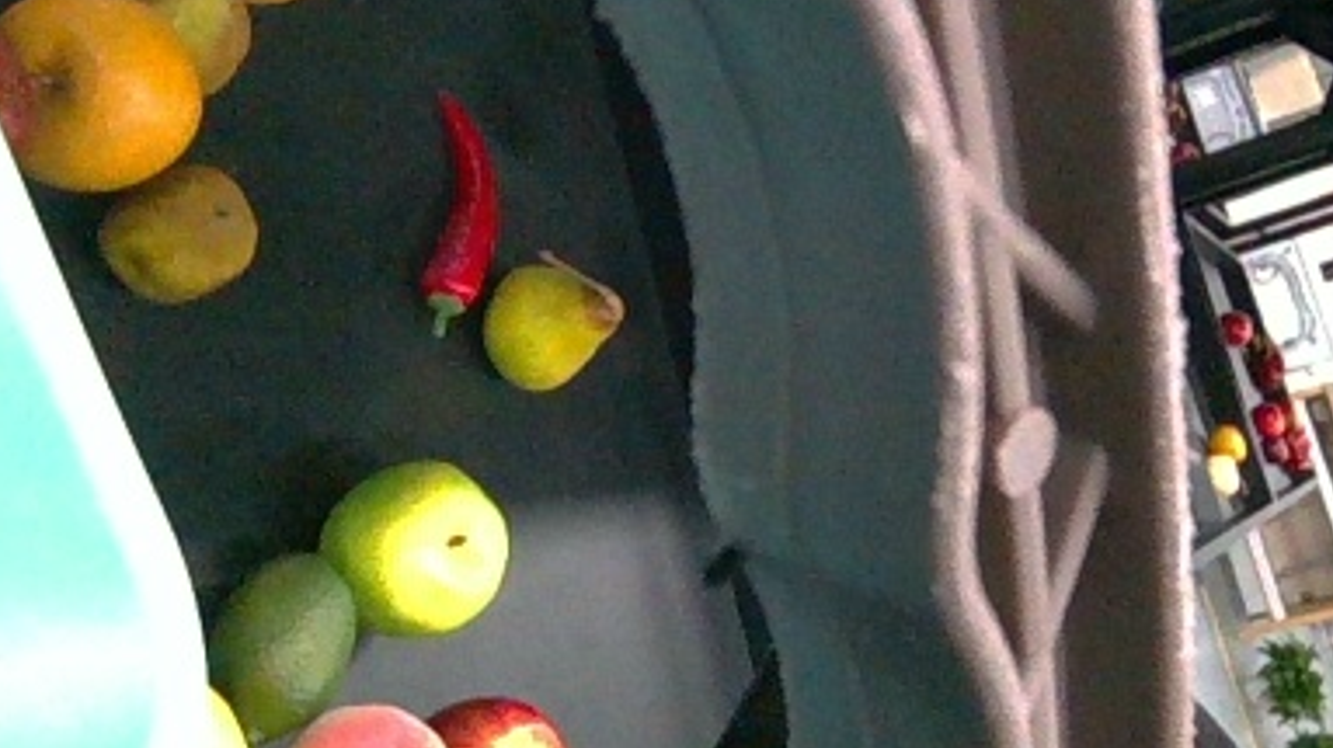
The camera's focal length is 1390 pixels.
**How wide do my fingers need to spread to hold the green apple? [centimetres] Digits only.**
7.6

**Does the red chilli or the green apple sit farther from the camera?**
red chilli

